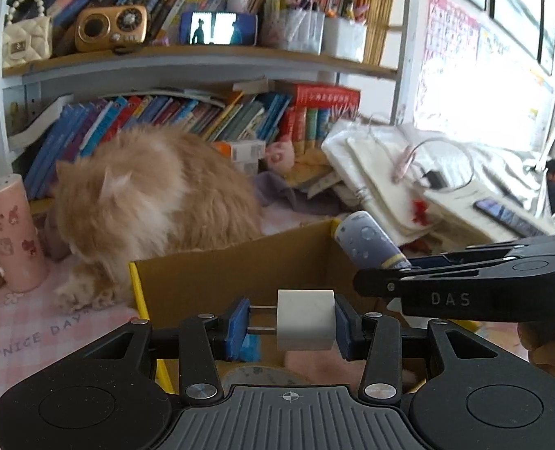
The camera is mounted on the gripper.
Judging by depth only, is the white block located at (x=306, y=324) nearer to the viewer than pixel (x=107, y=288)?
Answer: Yes
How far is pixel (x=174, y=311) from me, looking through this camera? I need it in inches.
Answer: The depth is 11.8in.
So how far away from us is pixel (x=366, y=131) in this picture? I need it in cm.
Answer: Somewhere near 65.0cm.
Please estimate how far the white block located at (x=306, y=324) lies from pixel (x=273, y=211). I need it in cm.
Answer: approx 50.2cm
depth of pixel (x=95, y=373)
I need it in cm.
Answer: I'd estimate 5.9cm.
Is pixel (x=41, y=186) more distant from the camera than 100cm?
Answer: No
